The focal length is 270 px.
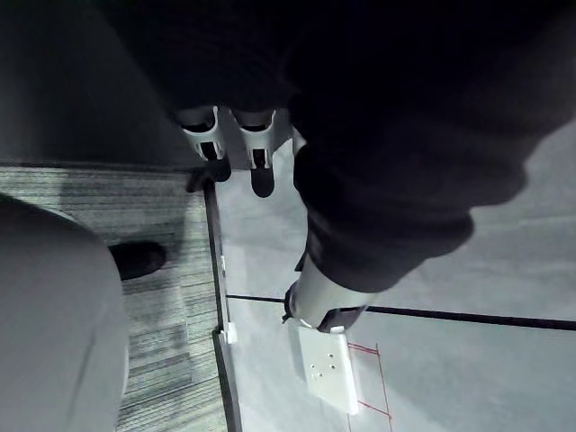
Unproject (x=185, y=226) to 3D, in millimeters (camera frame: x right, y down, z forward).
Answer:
(-241, 1, 595)

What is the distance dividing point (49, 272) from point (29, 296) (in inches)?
0.58

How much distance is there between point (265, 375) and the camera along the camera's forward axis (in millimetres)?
496

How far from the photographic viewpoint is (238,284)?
0.569m

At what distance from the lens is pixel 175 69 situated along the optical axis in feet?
0.247

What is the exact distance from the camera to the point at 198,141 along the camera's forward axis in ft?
0.468

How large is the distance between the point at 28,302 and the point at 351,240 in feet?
0.467

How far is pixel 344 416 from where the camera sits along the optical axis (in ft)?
1.053

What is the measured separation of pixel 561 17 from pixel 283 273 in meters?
0.397

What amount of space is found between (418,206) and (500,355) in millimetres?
188

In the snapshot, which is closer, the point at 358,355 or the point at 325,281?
the point at 325,281

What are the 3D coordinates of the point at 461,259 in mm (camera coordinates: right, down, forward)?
(120, 25, 198)

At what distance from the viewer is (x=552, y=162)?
15.1 cm

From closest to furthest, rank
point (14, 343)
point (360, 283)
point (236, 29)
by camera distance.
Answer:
1. point (236, 29)
2. point (360, 283)
3. point (14, 343)

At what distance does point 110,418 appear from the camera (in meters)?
0.168

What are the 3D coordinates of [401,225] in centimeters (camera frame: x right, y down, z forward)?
(2.4, 0.0, 6.3)

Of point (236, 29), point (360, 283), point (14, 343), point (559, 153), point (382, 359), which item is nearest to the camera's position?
point (236, 29)

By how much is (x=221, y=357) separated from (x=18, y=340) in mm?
547

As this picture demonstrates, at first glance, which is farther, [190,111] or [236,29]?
[190,111]

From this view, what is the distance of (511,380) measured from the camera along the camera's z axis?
17.8 centimetres

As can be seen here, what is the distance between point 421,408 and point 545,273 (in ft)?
0.510

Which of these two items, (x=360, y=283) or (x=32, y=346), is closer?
(x=360, y=283)

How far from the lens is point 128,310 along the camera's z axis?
51.7 centimetres
